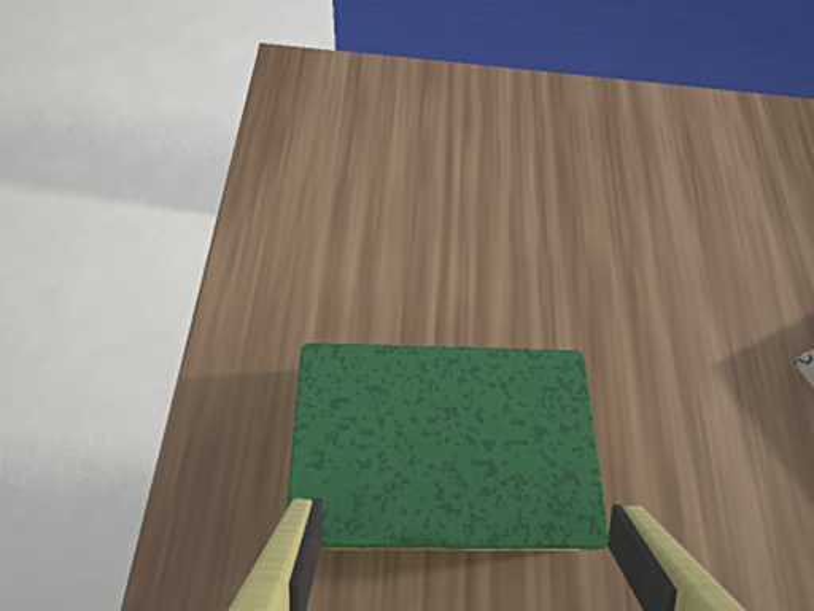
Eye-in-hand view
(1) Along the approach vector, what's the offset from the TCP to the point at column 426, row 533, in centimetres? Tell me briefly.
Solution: 0.9 cm along the approach axis.
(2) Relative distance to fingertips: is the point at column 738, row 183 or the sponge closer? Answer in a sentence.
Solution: Pretty sure it's the sponge.
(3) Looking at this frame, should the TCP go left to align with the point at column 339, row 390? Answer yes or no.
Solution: yes
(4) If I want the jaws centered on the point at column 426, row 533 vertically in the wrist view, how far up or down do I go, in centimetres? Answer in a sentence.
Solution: That's 1.0 cm down, gripper frame.
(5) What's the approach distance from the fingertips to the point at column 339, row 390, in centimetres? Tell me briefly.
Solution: Close to 3.4 cm.
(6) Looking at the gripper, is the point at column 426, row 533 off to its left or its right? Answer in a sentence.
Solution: I'd say left.
